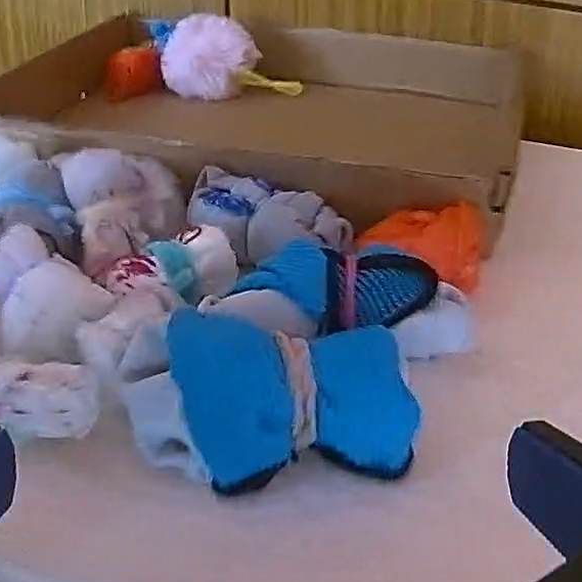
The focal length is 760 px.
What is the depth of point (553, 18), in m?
0.49
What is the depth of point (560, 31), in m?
0.49
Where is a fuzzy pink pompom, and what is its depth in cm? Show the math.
Pixel: (207, 53)
Edges: (183, 97), (231, 19)
Size in pixels = sqrt((231 - 183)^2 + (97 - 19)^2) = 92 px
True size: about 6.5 cm
Depth = focal length * true size / size in pixels = 760 * 6.5 / 92 = 53.7 cm
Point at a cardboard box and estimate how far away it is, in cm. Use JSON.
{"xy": [395, 122], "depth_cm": 49.4}
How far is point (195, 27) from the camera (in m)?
0.52
